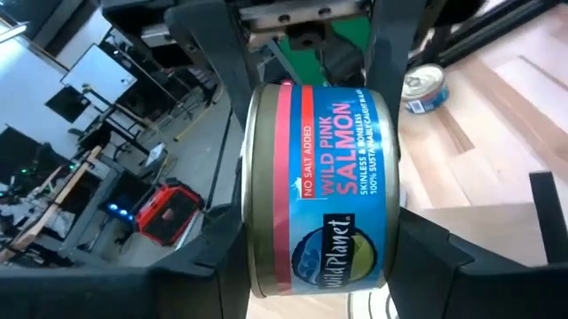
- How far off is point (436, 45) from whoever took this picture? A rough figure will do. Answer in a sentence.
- In this image, the depth of point (436, 45) is roughly 0.54 metres.
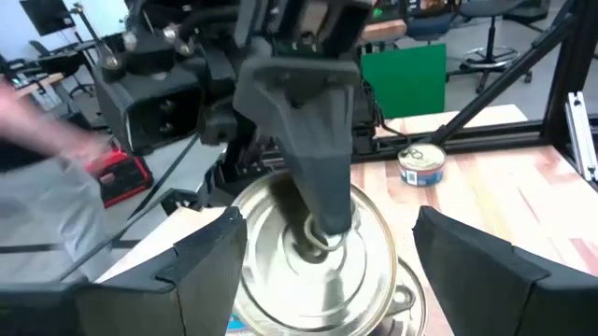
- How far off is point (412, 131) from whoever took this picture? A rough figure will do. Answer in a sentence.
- In this image, the depth of point (412, 131) is roughly 0.73 metres.
